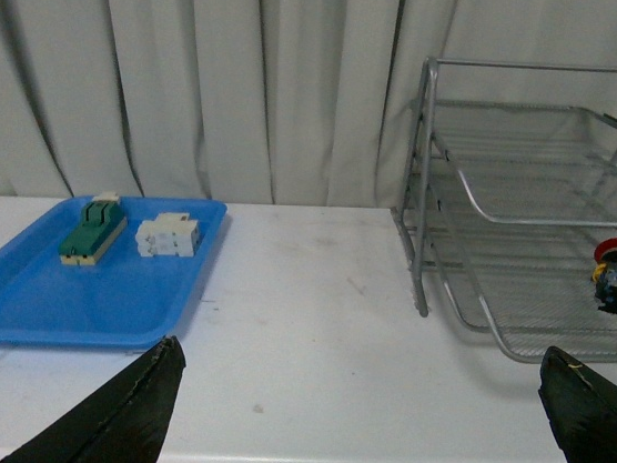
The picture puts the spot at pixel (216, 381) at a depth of 42.3 cm.
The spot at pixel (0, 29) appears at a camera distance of 62.4 cm.
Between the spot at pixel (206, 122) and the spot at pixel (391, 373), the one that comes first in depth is the spot at pixel (391, 373).
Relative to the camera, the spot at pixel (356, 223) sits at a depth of 72.5 cm.
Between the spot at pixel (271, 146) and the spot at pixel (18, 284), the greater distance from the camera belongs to the spot at pixel (271, 146).
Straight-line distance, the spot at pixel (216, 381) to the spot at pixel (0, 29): 57.7 cm.
